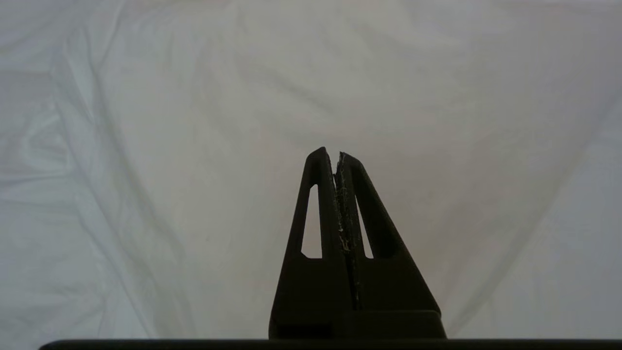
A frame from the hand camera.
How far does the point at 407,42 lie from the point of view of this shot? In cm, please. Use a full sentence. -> The estimated depth of the point at 407,42 from the camera is 27.7 centimeters.
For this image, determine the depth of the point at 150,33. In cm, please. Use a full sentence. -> The point at 150,33 sits 31.2 centimeters from the camera.
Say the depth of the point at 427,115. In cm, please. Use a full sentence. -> The distance between the lens and the point at 427,115 is 27.6 centimeters.
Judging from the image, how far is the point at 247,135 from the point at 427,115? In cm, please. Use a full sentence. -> The 3D distance between the point at 247,135 and the point at 427,115 comes to 15.9 centimeters.
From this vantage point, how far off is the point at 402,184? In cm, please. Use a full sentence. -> The point at 402,184 has a depth from the camera of 28.3 centimeters.
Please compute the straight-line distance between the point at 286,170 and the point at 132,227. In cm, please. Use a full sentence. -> The segment joining the point at 286,170 and the point at 132,227 has a length of 14.3 centimeters.
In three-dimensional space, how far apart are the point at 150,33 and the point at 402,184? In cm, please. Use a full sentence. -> Between the point at 150,33 and the point at 402,184, the distance is 28.6 centimeters.
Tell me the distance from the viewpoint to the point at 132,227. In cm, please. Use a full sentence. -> The point at 132,227 lies at roughly 27.3 centimeters from the camera.
